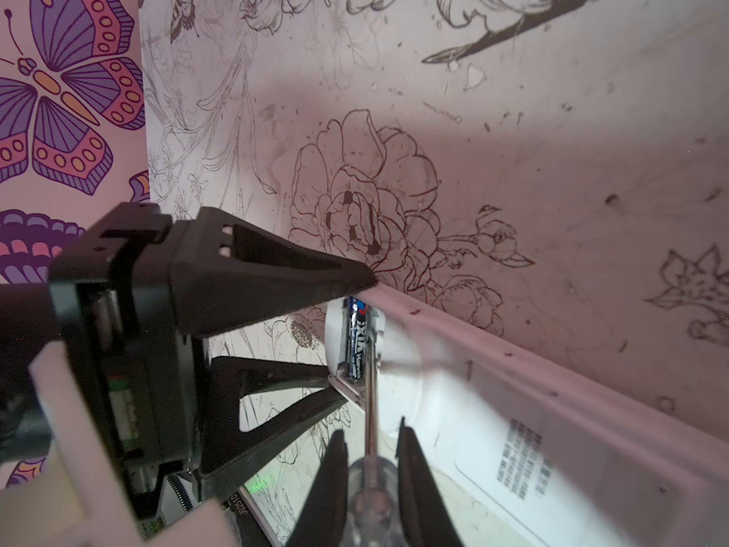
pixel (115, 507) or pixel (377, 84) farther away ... Pixel (377, 84)
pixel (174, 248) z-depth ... 10.3 cm
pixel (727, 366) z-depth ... 7.8 cm
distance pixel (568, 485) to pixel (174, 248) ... 14.5 cm
